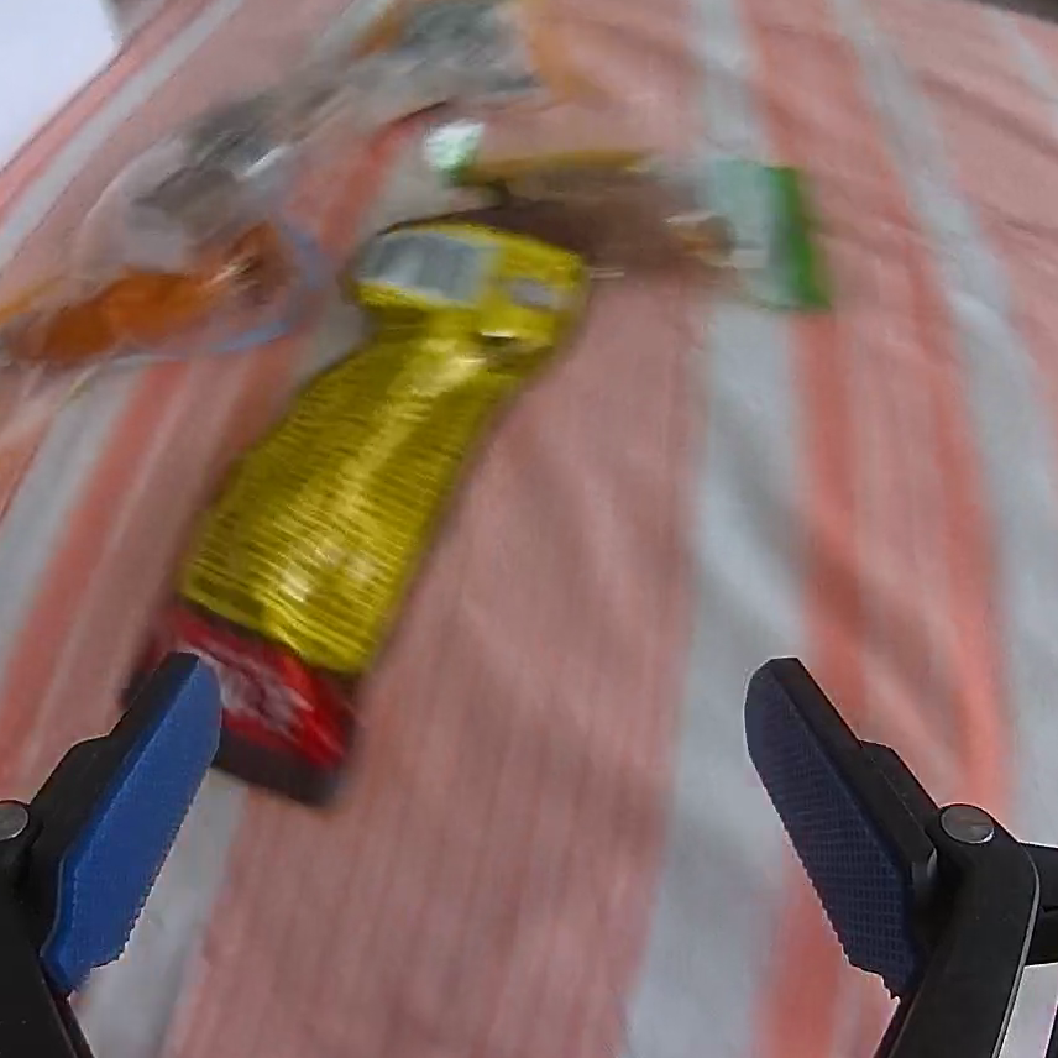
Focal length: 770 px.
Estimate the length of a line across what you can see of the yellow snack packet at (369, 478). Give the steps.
Real size ≈ 5.0 cm
Edges: (270, 425), (444, 519)
Size in the image = √((444 − 270)² + (519 − 425)²) = 198 px
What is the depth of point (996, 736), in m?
0.13
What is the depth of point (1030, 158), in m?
0.24
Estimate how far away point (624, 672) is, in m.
0.15
